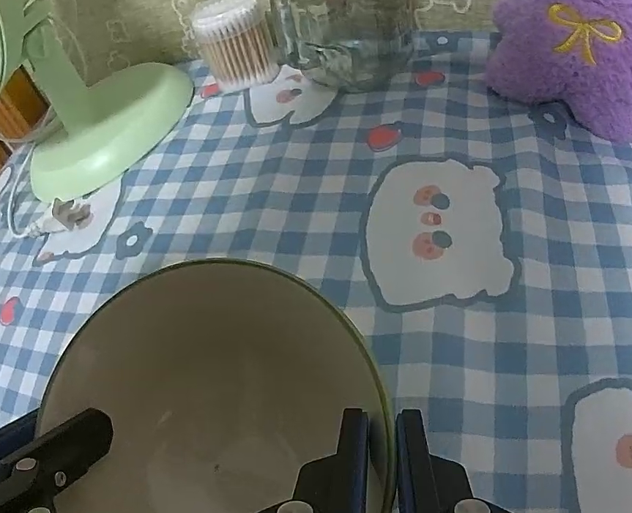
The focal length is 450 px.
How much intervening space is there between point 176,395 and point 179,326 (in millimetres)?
29

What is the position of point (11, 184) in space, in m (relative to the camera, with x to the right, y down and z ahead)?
(-0.311, -0.082, 0.379)

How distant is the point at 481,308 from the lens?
19.6cm

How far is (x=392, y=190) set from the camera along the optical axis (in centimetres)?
25.0

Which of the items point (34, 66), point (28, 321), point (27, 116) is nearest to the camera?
point (28, 321)

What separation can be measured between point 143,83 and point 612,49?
0.369 m

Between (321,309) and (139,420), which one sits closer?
(321,309)

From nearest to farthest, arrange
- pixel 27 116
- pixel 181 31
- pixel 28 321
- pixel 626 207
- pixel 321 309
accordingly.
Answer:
pixel 321 309 → pixel 626 207 → pixel 28 321 → pixel 181 31 → pixel 27 116

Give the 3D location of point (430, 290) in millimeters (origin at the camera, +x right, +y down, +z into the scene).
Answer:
(53, 16, 207)

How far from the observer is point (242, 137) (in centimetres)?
31.6

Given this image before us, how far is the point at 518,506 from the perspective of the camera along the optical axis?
0.142 meters

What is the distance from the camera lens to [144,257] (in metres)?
0.268

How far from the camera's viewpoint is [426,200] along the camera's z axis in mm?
239

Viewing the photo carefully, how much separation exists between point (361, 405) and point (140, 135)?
0.981 feet

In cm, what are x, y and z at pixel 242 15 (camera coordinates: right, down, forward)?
(-6.0, -18.2, 30.3)

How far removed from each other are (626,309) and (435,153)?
0.465 feet

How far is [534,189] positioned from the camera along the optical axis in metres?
0.228

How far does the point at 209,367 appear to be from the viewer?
0.542ft

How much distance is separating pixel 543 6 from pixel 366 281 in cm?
19.9

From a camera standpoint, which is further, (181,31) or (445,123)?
(181,31)

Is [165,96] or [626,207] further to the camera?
[165,96]

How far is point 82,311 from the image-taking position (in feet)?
0.841

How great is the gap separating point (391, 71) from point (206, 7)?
159 mm
